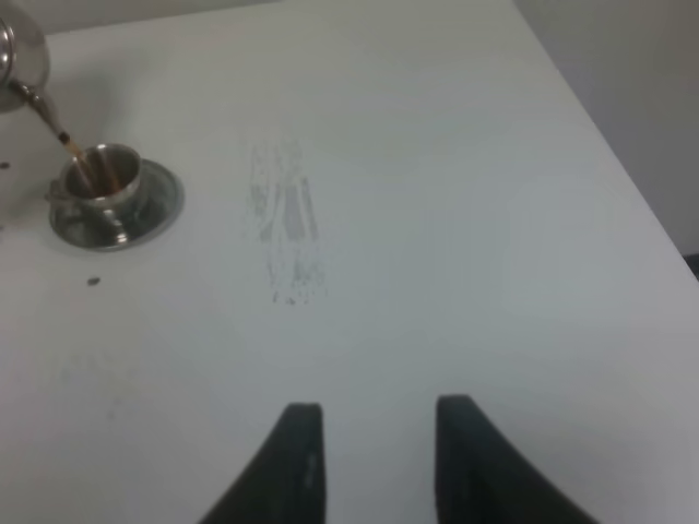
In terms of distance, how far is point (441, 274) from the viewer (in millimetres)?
443

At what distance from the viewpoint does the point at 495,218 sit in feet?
1.557

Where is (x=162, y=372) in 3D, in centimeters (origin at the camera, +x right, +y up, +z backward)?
(-11.2, -6.4, -40.0)

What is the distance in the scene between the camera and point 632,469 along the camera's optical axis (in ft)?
1.159

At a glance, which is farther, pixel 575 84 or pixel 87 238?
pixel 575 84

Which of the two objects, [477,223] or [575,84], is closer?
[477,223]

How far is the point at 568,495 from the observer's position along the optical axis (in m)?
0.346

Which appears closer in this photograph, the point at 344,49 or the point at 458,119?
the point at 458,119

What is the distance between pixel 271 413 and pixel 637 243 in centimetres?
27.3

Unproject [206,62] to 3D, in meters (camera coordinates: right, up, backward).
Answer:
(-0.130, 0.189, -0.614)

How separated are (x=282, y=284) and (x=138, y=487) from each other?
15.3cm

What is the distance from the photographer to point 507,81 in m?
0.579

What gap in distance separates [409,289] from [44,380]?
232 mm

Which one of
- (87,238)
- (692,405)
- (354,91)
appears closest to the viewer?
(692,405)

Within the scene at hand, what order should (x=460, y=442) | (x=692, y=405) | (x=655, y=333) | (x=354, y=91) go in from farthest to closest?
(x=354, y=91) → (x=655, y=333) → (x=692, y=405) → (x=460, y=442)

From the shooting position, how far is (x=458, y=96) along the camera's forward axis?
0.568 meters

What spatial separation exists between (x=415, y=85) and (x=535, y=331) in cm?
26.8

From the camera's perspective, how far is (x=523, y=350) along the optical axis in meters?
0.403

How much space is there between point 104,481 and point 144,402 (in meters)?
0.049

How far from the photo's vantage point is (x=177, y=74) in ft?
1.977

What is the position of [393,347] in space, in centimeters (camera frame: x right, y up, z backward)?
(2.8, -5.0, -40.6)

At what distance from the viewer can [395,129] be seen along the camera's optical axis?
54.3cm

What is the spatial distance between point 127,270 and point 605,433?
32.0 centimetres
